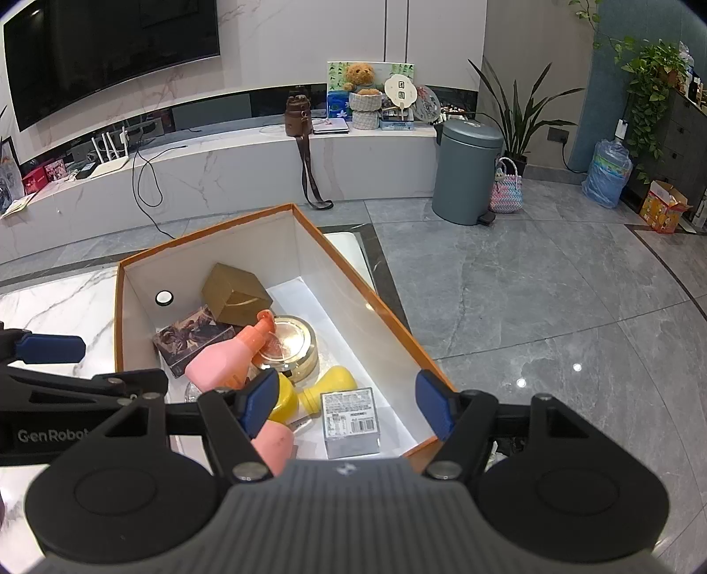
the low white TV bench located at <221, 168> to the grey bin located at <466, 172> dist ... 97.7 cm.
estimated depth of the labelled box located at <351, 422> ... 26.2 cm.
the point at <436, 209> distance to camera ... 135.3 cm.
